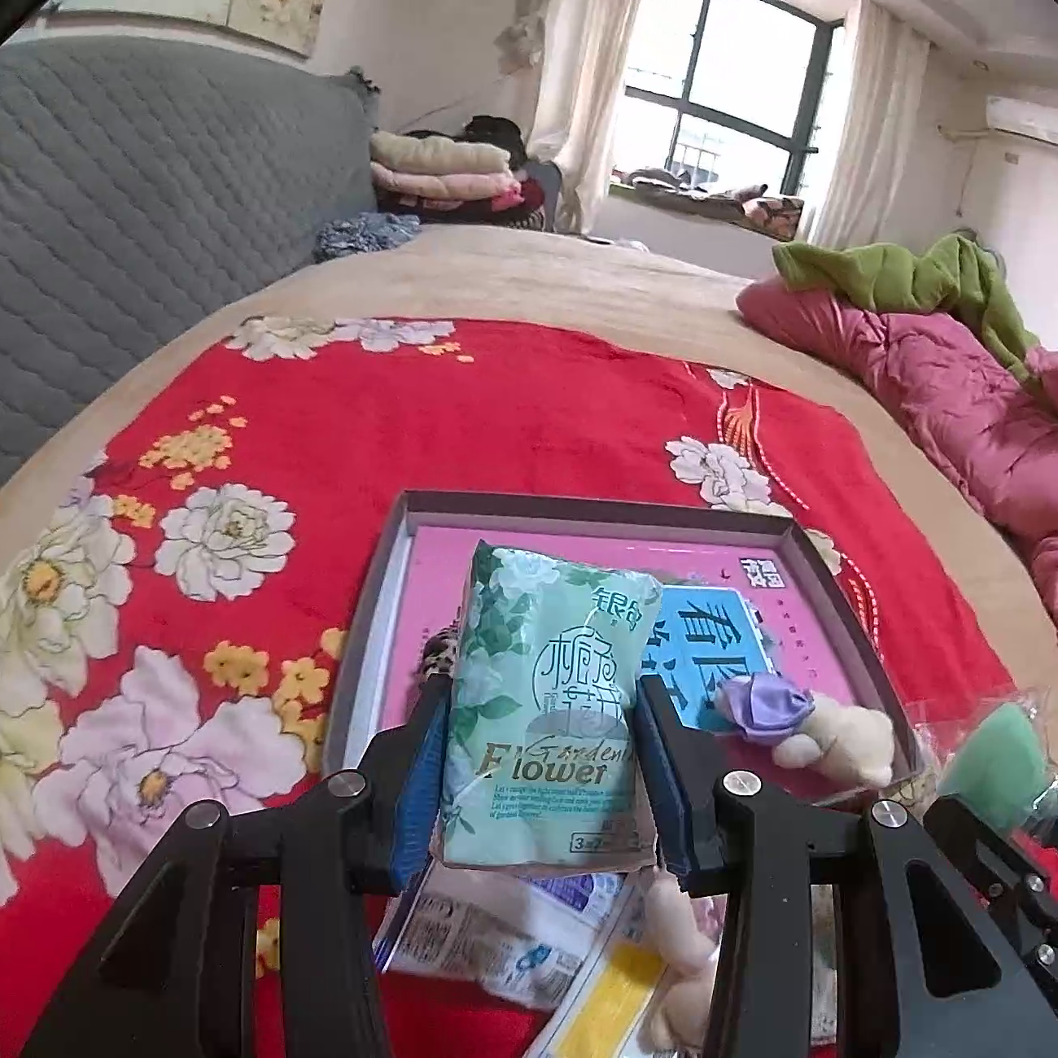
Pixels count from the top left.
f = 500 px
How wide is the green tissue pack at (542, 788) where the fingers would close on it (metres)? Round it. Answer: 0.04
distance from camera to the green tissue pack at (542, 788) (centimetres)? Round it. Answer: 10
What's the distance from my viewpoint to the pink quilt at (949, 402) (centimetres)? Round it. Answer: 63
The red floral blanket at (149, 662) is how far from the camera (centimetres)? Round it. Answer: 21
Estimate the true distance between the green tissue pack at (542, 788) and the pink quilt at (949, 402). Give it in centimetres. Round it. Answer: 93
